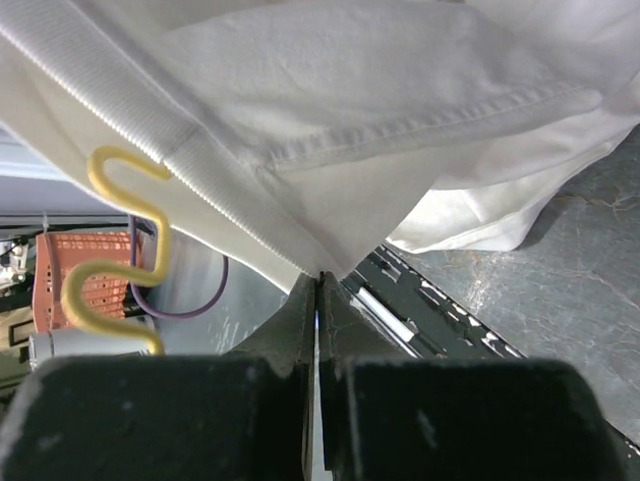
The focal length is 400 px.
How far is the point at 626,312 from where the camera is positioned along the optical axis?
0.234 metres

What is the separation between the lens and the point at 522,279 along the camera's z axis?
10.92 inches

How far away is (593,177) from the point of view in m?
0.243

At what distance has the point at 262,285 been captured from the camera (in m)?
0.517

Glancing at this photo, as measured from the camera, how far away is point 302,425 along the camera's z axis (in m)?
0.056

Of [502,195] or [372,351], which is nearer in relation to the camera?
[372,351]

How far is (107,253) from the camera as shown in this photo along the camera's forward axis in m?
0.806

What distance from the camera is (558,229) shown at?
0.259 meters

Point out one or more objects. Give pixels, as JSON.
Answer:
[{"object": "t-shirt", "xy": [384, 76]}]

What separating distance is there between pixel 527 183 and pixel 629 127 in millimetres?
59

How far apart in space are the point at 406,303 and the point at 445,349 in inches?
1.98

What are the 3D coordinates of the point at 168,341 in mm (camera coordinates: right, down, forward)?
(-292, 195, 763)

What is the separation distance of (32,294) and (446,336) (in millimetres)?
1378

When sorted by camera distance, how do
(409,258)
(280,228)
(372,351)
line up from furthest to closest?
(409,258) > (280,228) > (372,351)

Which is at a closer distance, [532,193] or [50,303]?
[532,193]

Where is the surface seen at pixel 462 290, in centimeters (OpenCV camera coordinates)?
(11.2, 4.0, 31.2)

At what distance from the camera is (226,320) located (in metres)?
0.590

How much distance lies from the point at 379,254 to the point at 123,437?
34.9 centimetres
